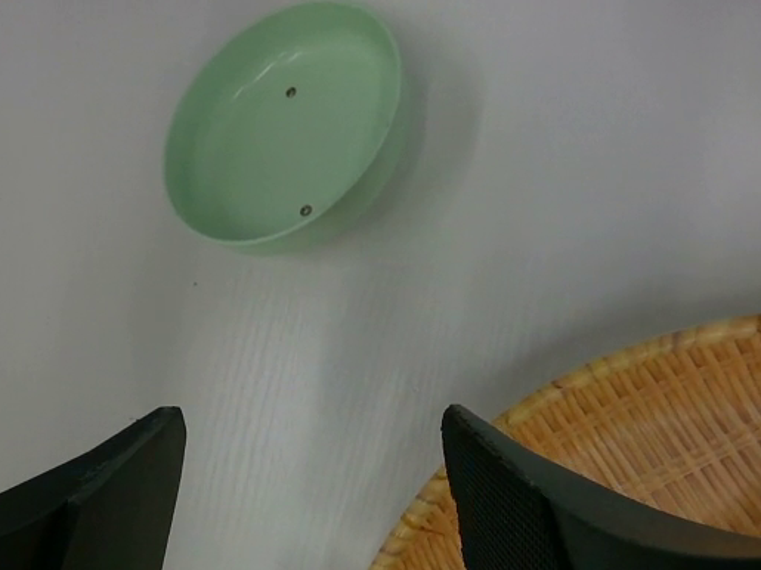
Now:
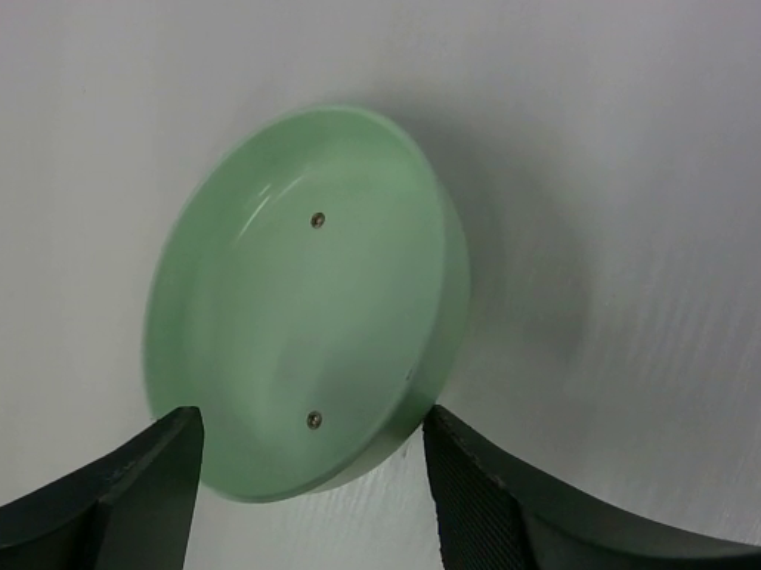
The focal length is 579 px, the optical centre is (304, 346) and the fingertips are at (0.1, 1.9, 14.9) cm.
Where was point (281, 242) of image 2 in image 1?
[263, 111]
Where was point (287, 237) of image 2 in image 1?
[267, 106]
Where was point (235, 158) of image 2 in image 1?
[230, 47]
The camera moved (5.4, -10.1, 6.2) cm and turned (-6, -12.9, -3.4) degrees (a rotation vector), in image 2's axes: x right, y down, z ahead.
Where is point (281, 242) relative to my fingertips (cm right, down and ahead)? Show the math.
Same point in image 1: (263, 111)
Lens distortion: small
With the camera's turn undone = (263, 111) rotated by (6, 12.9, 3.4) degrees = (412, 35)
Shift in y = 35 - 242 = -207 px
Pixels from centre = 35 - 346 = -311 px
Depth = (focal length * move down - pixels from centre * move ahead) / shift = (579 * (-10.1) - (-311) * 6.2) / (-207) = (-5847.9 - (-1928.2)) / (-207) = -3919.7 / (-207) = 18.9 cm
Right of the camera = (x - centre x) * depth / focal length = (281 - 304) * 18.9 / 579 = -0.8 cm
Down from the camera = (y - centre y) * depth / focal length = (242 - 346) * 18.9 / 579 = -3.4 cm
Offset = (right, down, depth) - fingertips = (-0.8, -3.4, 18.9) - (0.1, 1.9, 14.9) = (-0.9, -5.3, 4.0) cm
Would closing now pinch that exact spot? no
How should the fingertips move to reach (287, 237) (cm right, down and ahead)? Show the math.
Same point in image 1: (267, 106)
Lens distortion: small
With the camera's turn undone = (267, 106) rotated by (6, 12.9, 3.4) degrees = (417, 29)
Shift in y = 29 - 237 = -208 px
Pixels from centre = 29 - 346 = -317 px
Depth = (focal length * move down - pixels from centre * move ahead) / shift = (579 * (-10.1) - (-317) * 6.2) / (-208) = (-5847.9 - (-1965.4)) / (-208) = -3882.5 / (-208) = 18.7 cm
Right of the camera = (x - centre x) * depth / focal length = (287 - 304) * 18.7 / 579 = -0.5 cm
Down from the camera = (y - centre y) * depth / focal length = (237 - 346) * 18.7 / 579 = -3.5 cm
Offset = (right, down, depth) - fingertips = (-0.5, -3.5, 18.7) - (0.1, 1.9, 14.9) = (-0.6, -5.4, 3.8) cm
Would closing now pinch that exact spot? no
